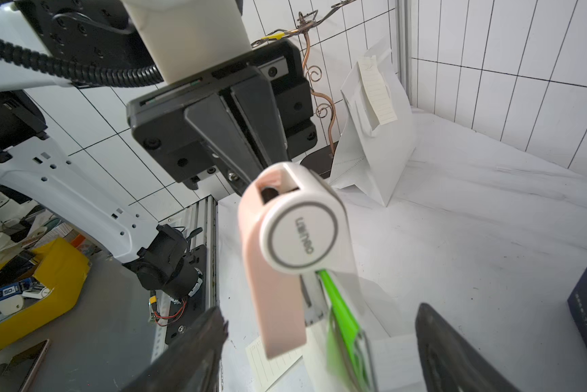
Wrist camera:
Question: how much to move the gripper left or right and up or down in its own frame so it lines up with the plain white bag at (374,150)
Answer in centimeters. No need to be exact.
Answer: right 11 centimeters; down 5 centimeters

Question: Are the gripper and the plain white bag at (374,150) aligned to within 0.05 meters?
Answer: nope

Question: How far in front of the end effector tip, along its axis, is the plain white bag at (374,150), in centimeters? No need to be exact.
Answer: roughly 36 centimeters

